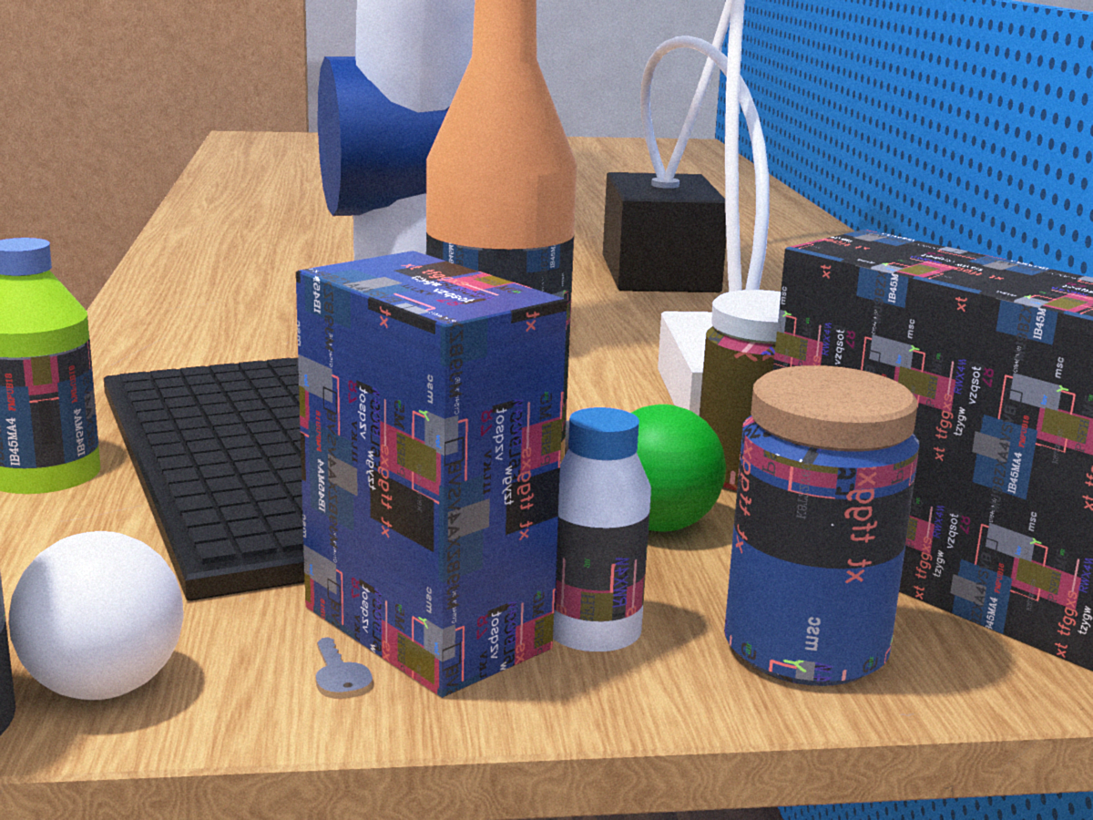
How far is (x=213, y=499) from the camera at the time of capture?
0.700 m

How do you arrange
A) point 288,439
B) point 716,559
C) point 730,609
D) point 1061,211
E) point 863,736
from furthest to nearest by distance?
point 1061,211 → point 288,439 → point 716,559 → point 730,609 → point 863,736

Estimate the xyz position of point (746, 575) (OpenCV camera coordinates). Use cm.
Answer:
(8.5, 7.0, 57.4)

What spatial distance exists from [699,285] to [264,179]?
25.21 inches

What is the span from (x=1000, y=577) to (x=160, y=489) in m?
0.421

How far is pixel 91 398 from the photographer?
0.747 meters

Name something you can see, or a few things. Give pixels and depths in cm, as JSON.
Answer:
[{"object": "key", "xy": [341, 673], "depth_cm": 56.7}, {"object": "bottle", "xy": [601, 533], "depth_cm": 57.7}]

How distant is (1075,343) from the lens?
1.864 feet

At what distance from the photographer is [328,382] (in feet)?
1.868

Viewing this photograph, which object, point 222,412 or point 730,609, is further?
point 222,412

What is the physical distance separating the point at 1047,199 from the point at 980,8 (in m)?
0.208

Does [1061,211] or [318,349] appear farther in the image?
[1061,211]

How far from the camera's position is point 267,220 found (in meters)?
1.386

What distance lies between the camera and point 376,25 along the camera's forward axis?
2.737 ft

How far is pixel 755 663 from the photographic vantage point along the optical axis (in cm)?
57.9

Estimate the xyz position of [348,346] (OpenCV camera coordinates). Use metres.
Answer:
(-0.081, -0.026, 0.552)

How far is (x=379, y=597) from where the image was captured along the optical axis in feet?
1.889

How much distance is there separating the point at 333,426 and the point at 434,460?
6.9 centimetres
